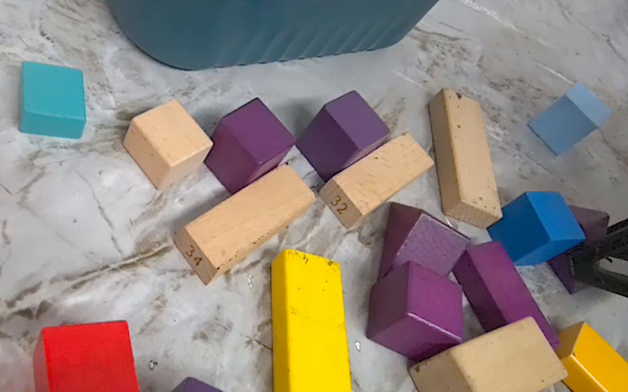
farther target (pixel <583, 341>, pixel <286, 352>) - Pixel <583, 341>
range pixel <328, 111> to pixel <583, 341> - 17.3 centimetres
distance from camera to pixel <328, 111> - 28.7 centimetres
pixel <534, 71>–pixel <465, 389> distance - 31.0 centimetres
measured distance pixel <286, 352> to pixel <481, 68> - 30.0 centimetres
